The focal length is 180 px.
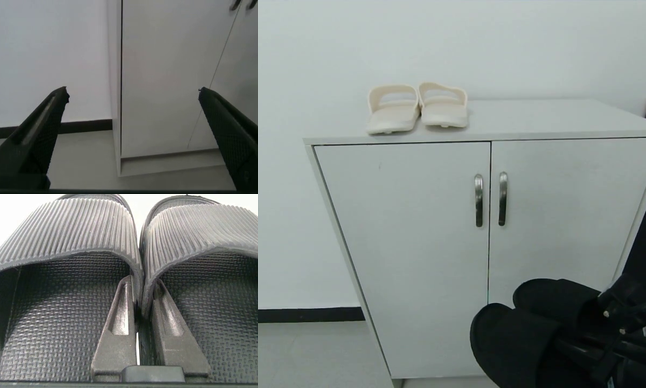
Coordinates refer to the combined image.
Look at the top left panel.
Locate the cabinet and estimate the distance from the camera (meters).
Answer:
(164, 64), 0.365 meters

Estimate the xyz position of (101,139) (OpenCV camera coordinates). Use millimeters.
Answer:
(-115, 174, 709)

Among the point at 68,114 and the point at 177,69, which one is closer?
the point at 177,69

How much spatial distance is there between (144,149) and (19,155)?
485 mm

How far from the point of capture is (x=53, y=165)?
0.62 m

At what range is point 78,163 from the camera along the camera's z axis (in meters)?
0.63

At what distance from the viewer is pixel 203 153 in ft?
2.22

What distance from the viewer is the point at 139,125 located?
1.501ft

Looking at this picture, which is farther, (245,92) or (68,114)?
(68,114)

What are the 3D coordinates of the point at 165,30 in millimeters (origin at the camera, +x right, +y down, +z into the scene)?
(66, -122, 324)

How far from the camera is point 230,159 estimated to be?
0.310 ft

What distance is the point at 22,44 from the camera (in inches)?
20.19

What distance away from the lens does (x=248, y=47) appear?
37.7 cm

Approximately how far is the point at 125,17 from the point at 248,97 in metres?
0.38

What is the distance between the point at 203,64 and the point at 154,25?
14.7 cm

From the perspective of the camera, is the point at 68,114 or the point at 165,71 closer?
the point at 165,71

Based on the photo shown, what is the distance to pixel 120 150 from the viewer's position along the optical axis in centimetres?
50.9

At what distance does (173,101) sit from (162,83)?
0.221 feet
